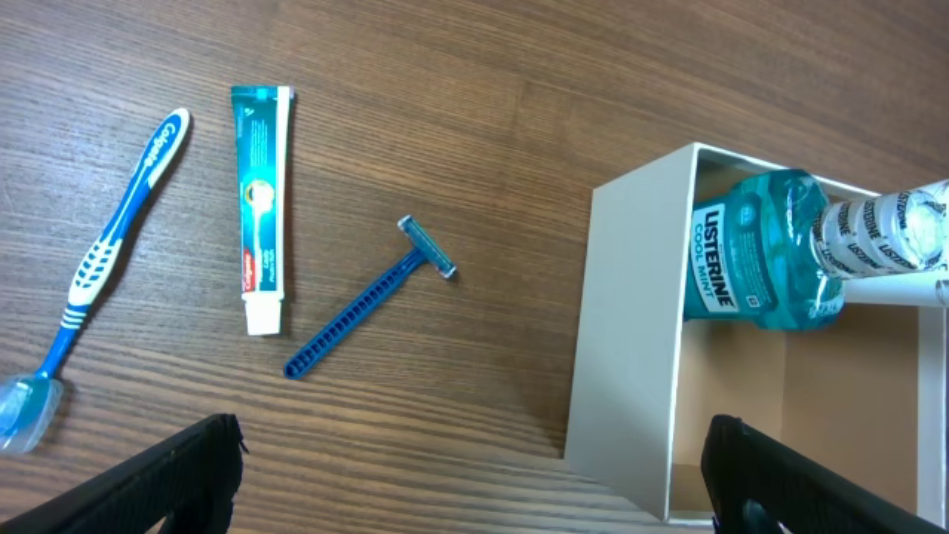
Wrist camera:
Q: With a horizontal ruler's zero at the left edge of the photo, which has the smaller reading, the bottle at (782, 244) or the teal toothpaste tube?
A: the teal toothpaste tube
Q: In image pixels, stepping by dx = x of the teal toothpaste tube minus x of the bottle at (782, 244) moves you which way, left or right?
A: left
